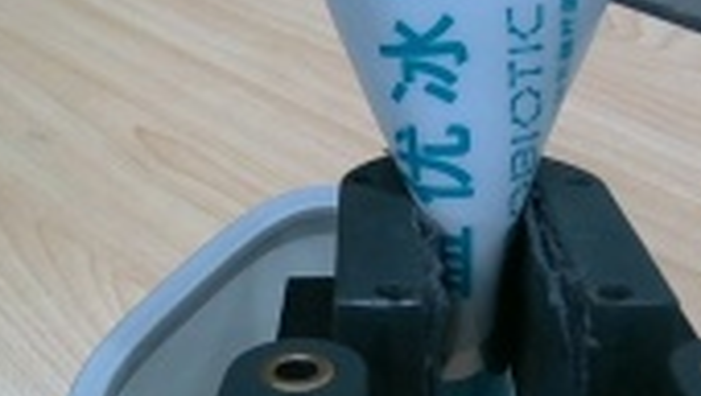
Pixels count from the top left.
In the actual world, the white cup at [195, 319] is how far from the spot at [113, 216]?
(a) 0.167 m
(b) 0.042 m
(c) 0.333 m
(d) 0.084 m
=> (a) 0.167 m
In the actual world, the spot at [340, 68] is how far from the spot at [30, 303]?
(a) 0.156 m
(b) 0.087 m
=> (a) 0.156 m
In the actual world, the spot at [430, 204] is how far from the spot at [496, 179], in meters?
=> 0.007 m
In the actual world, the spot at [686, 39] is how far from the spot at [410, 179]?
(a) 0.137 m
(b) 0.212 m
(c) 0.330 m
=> (c) 0.330 m
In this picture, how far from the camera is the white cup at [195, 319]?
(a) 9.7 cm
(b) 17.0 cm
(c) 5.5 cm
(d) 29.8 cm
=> (b) 17.0 cm
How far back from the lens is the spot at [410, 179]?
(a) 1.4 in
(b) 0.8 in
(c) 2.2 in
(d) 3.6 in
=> (d) 3.6 in
